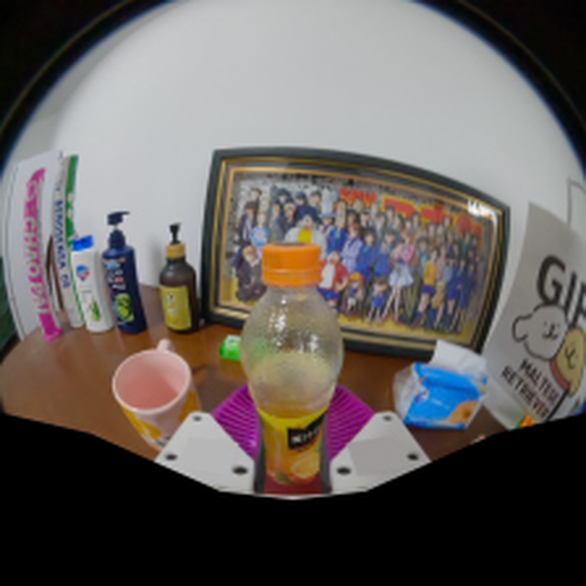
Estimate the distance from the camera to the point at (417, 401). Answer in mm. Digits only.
243
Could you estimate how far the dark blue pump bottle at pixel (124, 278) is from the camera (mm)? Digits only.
334
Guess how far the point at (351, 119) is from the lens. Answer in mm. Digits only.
359
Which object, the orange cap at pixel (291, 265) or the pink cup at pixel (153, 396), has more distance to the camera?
pink cup
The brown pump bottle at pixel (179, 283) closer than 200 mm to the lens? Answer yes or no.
No
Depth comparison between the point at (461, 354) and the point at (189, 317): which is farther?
point at (189, 317)
